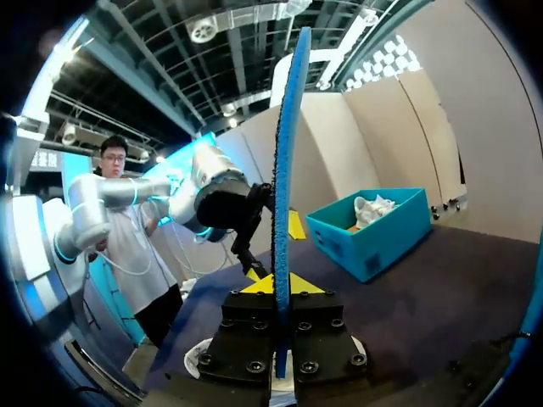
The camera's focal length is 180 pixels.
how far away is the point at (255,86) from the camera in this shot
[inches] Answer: Roughly 202.3 in from the viewpoint.
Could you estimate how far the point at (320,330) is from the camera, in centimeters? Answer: That's 6.3 cm.
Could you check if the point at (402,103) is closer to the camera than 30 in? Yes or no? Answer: No.
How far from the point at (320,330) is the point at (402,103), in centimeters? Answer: It comes to 240.4 cm.
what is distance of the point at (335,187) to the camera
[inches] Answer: 66.3 in or so.
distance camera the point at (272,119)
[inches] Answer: About 68.0 in from the camera.
